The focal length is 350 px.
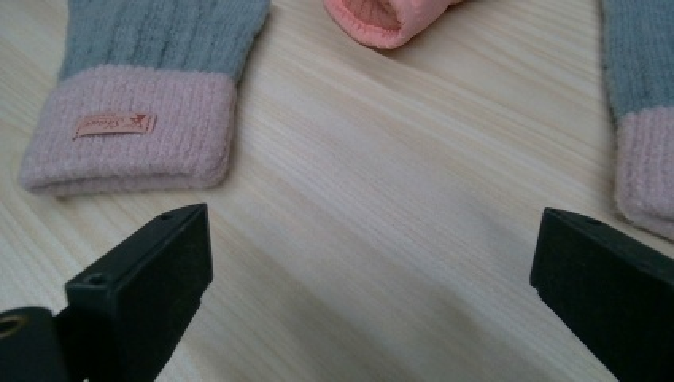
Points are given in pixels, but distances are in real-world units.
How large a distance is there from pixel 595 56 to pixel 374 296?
167 mm

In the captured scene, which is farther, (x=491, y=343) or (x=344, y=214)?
(x=344, y=214)

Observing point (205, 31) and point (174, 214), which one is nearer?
point (174, 214)

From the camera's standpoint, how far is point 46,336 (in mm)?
49

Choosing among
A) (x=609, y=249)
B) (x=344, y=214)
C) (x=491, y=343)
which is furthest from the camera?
(x=344, y=214)

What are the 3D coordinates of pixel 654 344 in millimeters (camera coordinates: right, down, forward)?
(56, 27, 60)

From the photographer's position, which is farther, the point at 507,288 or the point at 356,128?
the point at 356,128

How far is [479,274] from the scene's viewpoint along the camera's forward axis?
0.127 m

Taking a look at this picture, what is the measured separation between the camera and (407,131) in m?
0.156

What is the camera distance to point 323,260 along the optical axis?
0.429 ft

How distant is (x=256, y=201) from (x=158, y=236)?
0.233ft

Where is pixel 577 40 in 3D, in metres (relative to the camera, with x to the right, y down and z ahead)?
(0.127, -0.079, 0.180)

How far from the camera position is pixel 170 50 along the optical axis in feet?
0.539

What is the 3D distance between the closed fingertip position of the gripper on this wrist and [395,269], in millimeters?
31

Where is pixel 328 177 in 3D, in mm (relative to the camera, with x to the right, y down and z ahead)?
(-3, -6, 146)

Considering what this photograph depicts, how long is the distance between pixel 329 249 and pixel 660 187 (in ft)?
0.400

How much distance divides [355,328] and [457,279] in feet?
0.136

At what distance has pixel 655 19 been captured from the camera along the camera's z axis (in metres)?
0.173

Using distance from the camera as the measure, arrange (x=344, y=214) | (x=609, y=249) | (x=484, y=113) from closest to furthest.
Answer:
(x=609, y=249), (x=344, y=214), (x=484, y=113)

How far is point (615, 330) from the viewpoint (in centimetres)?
6.7

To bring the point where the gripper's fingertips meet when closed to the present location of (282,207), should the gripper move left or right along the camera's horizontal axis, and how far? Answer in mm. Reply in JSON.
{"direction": "left", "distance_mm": 31}

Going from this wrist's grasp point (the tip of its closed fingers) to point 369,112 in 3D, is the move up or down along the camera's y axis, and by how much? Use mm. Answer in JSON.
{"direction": "up", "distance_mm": 43}

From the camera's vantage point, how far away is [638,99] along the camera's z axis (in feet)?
0.487

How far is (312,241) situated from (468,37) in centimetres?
13.6

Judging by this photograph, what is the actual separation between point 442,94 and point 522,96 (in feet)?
0.124

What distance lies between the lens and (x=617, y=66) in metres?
0.162

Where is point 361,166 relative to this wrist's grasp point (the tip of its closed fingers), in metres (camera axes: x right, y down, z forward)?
(0.002, -0.017, 0.036)
